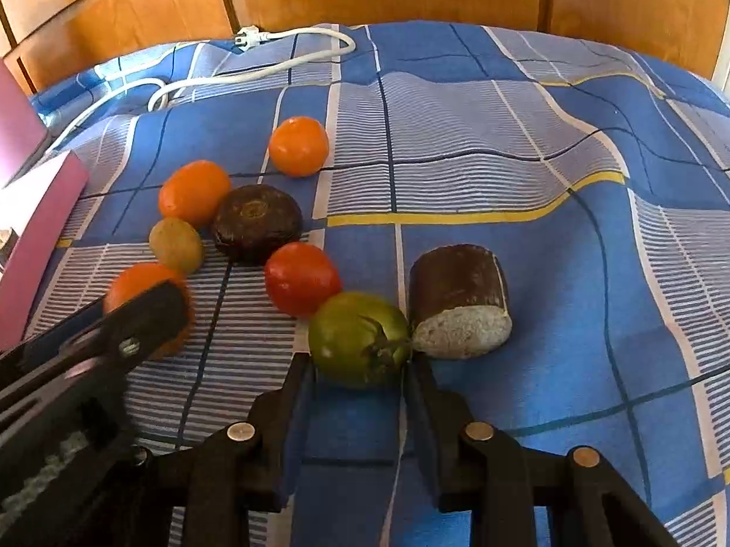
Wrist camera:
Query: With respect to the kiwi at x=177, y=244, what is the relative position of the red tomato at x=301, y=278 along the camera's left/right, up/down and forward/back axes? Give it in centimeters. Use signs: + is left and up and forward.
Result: [-6.3, -1.4, -2.1]
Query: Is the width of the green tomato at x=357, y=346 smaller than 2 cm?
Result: No.
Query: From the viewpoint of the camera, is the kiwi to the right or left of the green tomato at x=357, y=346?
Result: left
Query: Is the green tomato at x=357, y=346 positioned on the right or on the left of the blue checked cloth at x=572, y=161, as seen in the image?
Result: left
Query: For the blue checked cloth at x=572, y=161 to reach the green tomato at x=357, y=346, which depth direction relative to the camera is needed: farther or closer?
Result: closer
